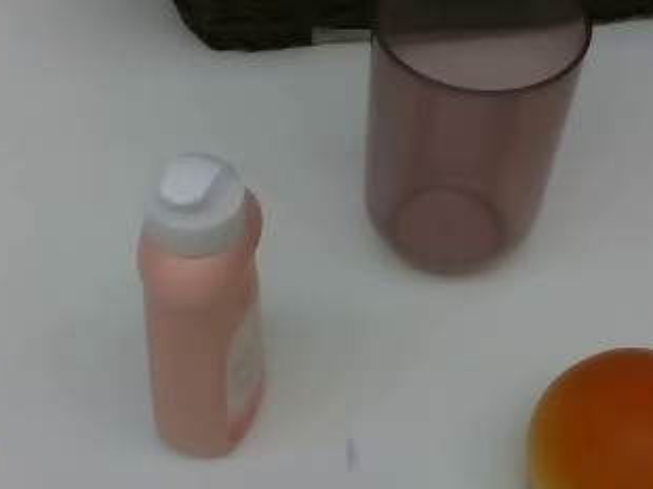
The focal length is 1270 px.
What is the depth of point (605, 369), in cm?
39.0
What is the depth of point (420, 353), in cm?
44.5
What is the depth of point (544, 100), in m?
0.385
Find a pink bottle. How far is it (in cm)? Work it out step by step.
Pixel: (205, 315)
Edge pixels: (144, 306), (260, 304)
Apparent size = sqrt((260 - 144)^2 + (306 - 304)^2) = 116 px
Physical size: about 3.5 cm
Distance from the camera = focal length * physical size / apparent size = 1270 * 3.5 / 116 = 38.3 cm
